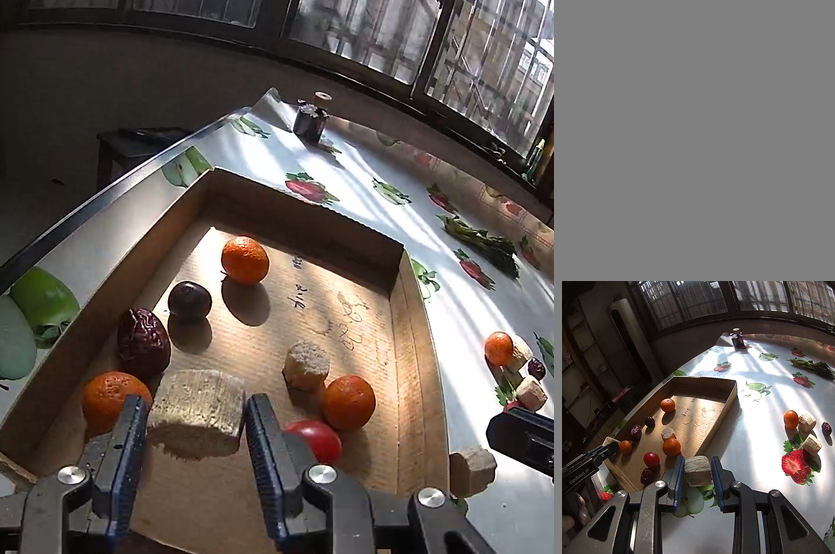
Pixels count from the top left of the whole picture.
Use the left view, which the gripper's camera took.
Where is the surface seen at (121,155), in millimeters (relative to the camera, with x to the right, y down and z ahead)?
(-464, -389, 1021)

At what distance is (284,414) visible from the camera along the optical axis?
197mm

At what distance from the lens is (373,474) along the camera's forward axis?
18.6 cm

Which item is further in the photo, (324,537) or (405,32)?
(405,32)

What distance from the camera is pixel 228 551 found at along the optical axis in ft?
0.427

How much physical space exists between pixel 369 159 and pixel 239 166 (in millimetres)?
363

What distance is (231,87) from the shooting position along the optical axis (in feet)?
4.162

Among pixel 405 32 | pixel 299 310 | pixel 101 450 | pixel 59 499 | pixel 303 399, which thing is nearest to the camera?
pixel 59 499

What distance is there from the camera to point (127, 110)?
135.4 cm

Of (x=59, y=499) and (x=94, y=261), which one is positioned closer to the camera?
(x=59, y=499)

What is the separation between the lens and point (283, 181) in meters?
0.471

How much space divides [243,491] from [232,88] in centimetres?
139.2

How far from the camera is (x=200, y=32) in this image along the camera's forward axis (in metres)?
1.257

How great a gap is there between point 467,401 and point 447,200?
548 mm

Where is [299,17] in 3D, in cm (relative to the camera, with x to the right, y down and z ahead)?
(15.1, -104.2, 121.4)

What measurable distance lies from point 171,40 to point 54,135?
29.54 inches

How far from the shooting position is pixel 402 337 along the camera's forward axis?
0.919 feet
